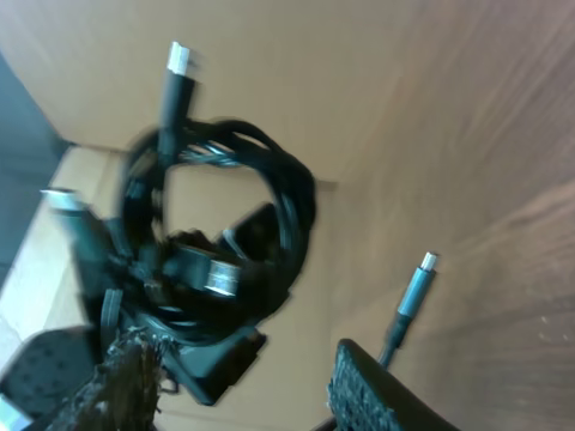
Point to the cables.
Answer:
(297, 190)

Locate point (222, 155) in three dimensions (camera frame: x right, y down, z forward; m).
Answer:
(-0.034, -0.031, 0.196)

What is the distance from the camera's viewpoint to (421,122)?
52.4 centimetres

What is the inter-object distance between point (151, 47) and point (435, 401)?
0.67 meters

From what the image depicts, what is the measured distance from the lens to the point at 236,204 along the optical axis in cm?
106.5

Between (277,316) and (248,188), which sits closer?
(277,316)

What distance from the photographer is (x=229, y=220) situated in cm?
104.7

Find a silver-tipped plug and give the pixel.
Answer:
(416, 287)

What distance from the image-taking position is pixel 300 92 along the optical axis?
29.53 inches

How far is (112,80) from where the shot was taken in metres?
0.75

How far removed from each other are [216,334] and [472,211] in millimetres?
279

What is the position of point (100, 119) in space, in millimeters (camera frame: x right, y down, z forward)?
(-436, -225, 863)

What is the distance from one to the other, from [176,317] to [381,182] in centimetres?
51.7

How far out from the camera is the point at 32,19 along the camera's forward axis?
2.052ft

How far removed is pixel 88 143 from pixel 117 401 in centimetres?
104.4

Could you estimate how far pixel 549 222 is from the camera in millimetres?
278

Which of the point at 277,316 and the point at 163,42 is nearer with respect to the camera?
the point at 163,42

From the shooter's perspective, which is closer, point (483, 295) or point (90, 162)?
point (483, 295)

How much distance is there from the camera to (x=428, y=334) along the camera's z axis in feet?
1.43
